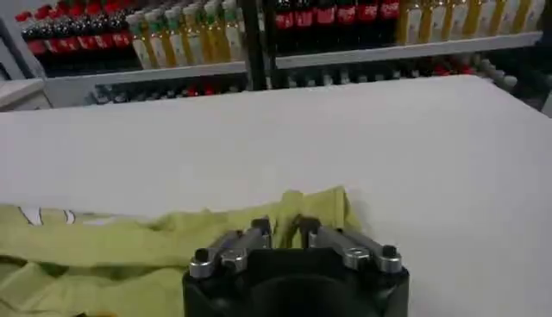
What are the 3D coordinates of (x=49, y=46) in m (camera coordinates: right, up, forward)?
(-0.894, 0.456, 1.099)

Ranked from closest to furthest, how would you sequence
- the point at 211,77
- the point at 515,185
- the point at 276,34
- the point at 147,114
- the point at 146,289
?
the point at 146,289 < the point at 515,185 < the point at 147,114 < the point at 276,34 < the point at 211,77

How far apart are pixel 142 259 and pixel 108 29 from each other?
111.7 centimetres

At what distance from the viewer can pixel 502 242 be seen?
0.252 meters

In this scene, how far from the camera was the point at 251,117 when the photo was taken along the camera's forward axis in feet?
1.676

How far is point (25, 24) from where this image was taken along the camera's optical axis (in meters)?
1.073

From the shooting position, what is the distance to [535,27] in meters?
0.934

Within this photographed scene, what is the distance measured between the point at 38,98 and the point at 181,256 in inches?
39.69

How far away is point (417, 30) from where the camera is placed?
973 millimetres

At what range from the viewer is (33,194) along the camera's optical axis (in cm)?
38.3

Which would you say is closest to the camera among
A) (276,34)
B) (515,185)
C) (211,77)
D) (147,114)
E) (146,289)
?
(146,289)

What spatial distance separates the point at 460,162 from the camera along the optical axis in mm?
351

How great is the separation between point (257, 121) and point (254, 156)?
0.357 feet

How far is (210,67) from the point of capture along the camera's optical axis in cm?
106.9

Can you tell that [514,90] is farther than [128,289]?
Yes

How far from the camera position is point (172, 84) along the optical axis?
1344 mm

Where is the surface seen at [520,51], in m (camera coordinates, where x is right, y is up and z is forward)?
(0.908, 0.425, 1.066)

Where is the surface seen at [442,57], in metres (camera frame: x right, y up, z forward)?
(0.657, 0.431, 1.144)

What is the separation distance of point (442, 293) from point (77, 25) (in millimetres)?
1364

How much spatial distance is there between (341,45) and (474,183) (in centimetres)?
84.2

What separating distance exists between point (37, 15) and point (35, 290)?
128.2 centimetres

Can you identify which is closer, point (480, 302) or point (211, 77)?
point (480, 302)

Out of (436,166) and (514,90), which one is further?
(514,90)
